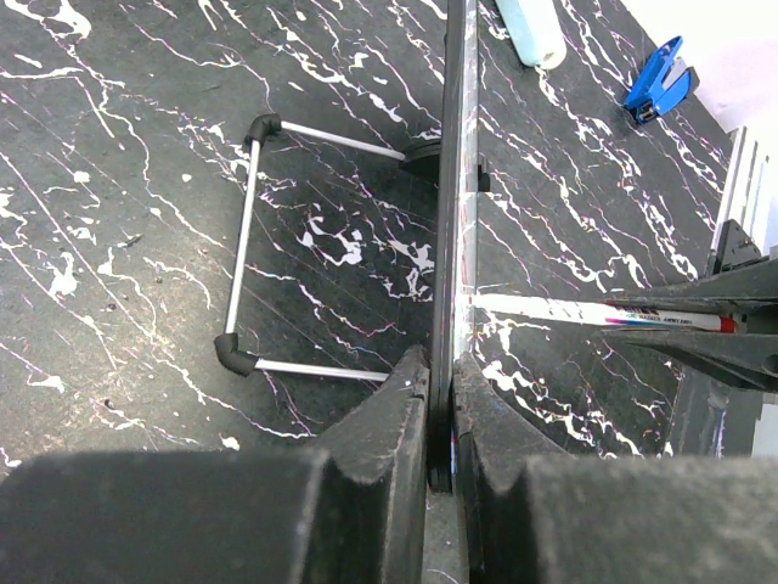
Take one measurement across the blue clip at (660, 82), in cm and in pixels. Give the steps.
True size ≈ 6.1 cm
Edges: (645, 63), (677, 103)
Apparent size = √((677 - 645)² + (103 - 63)²) = 51 px
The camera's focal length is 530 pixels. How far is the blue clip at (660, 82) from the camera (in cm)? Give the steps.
Depth = focal length · true size / apparent size = 530 · 6.1 / 51 = 63.4 cm
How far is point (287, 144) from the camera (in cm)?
32.9
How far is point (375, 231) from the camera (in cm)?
34.7
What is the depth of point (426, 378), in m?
0.117
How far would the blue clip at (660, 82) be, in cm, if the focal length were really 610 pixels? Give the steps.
Depth = focal length · true size / apparent size = 610 · 6.1 / 51 = 73.0 cm
